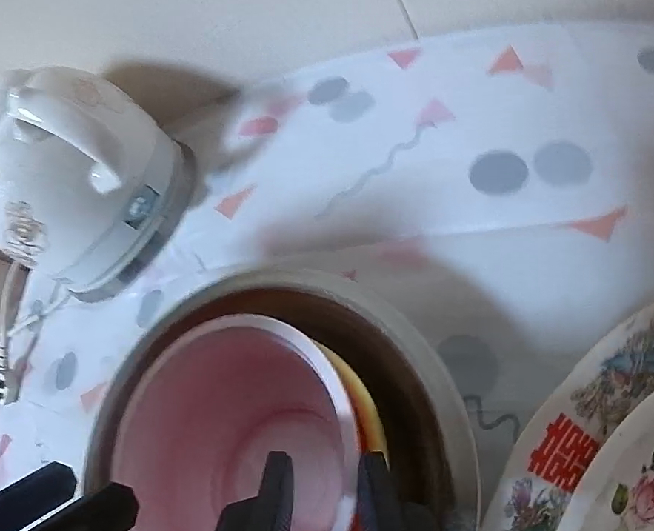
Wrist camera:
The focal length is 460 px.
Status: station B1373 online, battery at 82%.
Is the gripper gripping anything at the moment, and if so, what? It doesn't appear to be holding anything; its black fingers are open over the pink bowl.
Please report the distance between the lens and the bigger plate located at [594, 405]. Report lengths in cm. Format: JSON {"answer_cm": 11.9}
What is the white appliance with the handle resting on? A patterned white tablecloth
How far does the pink bowl located at [216, 442] lie from the point of view of this shot in cm? Format: JSON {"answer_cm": 17.5}
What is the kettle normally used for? Boiling water
The point at [511, 127] or the point at [345, 23], which one's closer? Format: JSON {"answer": "point at [511, 127]"}
Distance, the pink bowl located at [216, 442] to the bigger plate located at [594, 405] in cm? Format: JSON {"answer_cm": 14.5}
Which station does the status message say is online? The station online is B1373.
